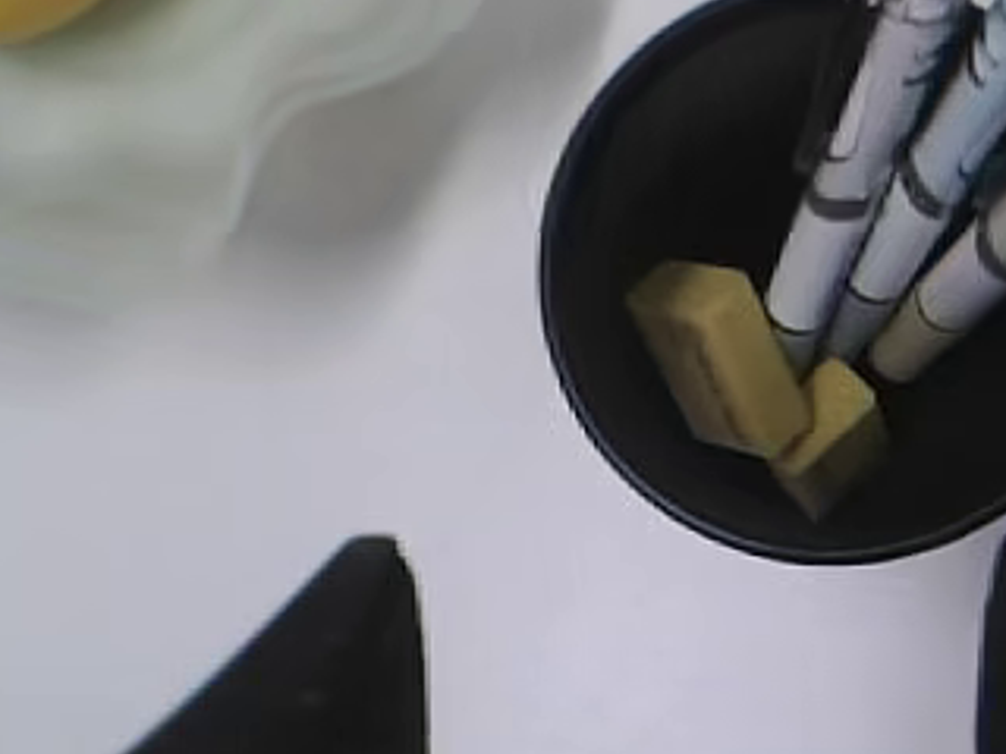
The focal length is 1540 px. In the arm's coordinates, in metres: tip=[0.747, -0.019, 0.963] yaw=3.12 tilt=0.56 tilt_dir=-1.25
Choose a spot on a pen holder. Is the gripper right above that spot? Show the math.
Pen holder: pixel (617, 196)
Going straight down, the gripper lands at: (885, 548)
Gap right in the image ≈ -0.035 m
Gap up in the image ≈ 0.057 m
Image right, in the arm's axes = (cos(yaw), sin(yaw)) = (cos(3.12), sin(3.12)) = (-1.000, 0.022)
Image up, in the arm's axes = (-sin(yaw), cos(yaw)) = (-0.022, -1.000)
Move = gap right × image right + gap up × image up = -0.035 × (-1.000, 0.022) + 0.057 × (-0.022, -1.000) = (0.034, -0.058) m
New position = tip + move = (0.747, -0.019) + (0.034, -0.058) = (0.781, -0.077) m
Distance to move = √(0.034² + (-0.058)²) = 0.067 m
Lined up (within 0.02 m)? 0.067 ≥ 0.02, so no
